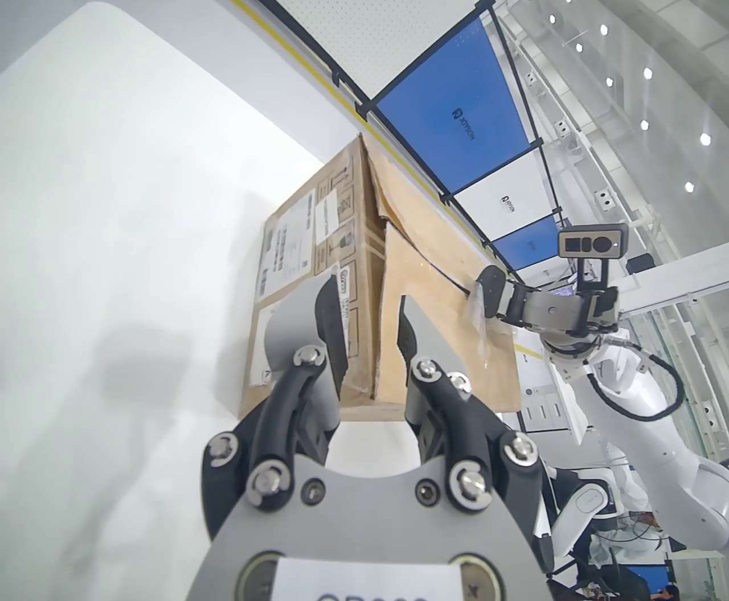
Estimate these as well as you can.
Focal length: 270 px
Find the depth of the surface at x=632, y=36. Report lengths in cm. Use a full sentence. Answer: The z-distance from the camera to the surface at x=632, y=36 is 376.1 cm.
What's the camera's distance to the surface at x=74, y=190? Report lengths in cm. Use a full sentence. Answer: The distance between the lens and the surface at x=74, y=190 is 20.1 cm.
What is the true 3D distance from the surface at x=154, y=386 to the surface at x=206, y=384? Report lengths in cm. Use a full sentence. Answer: The direct distance between the surface at x=154, y=386 and the surface at x=206, y=384 works out to 3.9 cm.
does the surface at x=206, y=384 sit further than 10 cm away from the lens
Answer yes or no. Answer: yes
